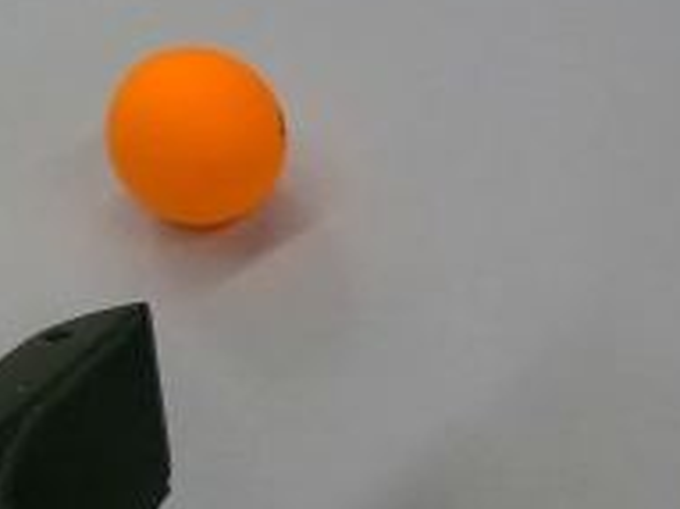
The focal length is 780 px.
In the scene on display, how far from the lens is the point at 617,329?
0.179 metres

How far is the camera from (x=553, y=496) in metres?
0.154

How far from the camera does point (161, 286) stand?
0.620 ft

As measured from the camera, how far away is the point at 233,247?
0.196 meters

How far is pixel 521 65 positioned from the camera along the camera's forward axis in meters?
0.241

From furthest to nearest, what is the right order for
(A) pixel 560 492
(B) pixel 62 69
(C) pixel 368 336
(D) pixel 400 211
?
(B) pixel 62 69 → (D) pixel 400 211 → (C) pixel 368 336 → (A) pixel 560 492

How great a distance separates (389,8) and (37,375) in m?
0.207

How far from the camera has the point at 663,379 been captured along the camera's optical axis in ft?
0.559

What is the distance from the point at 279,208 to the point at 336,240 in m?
0.018

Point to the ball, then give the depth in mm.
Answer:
(201,137), 177 mm

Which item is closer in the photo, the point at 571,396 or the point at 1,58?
the point at 571,396

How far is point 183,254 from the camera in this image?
19.5cm

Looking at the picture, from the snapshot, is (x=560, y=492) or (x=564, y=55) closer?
(x=560, y=492)

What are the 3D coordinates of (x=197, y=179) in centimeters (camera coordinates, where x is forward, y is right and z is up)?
(17.9, -3.0, 1.6)

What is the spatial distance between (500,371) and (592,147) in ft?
0.272

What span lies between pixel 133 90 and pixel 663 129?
148 mm

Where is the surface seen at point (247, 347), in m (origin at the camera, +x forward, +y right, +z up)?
(0.178, -0.020, -0.021)

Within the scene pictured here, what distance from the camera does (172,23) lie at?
0.251 meters
